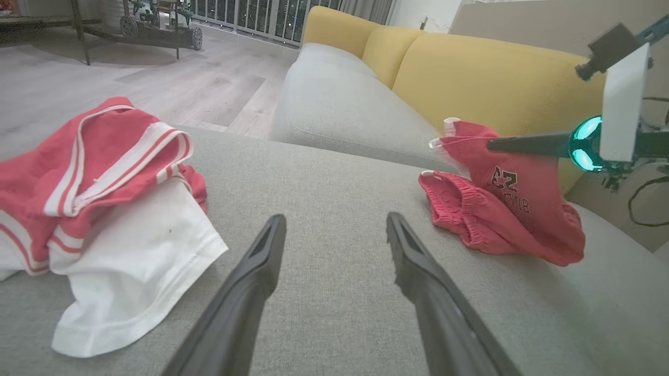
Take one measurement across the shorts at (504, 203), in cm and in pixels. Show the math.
Real size ≈ 12.1 cm
Edge pixels: (488, 253), (522, 153)
Size in pixels = √((522 - 488)² + (253 - 153)²) = 106 px
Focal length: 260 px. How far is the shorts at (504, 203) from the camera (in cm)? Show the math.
Distance = focal length · real size / size in pixels = 260 · 12.1 / 106 = 29.7 cm
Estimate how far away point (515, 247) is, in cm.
30.9
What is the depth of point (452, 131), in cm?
33.6
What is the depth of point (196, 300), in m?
0.18
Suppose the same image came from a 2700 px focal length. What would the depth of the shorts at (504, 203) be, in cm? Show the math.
Distance = focal length · real size / size in pixels = 2700 · 12.1 / 106 = 308.2 cm
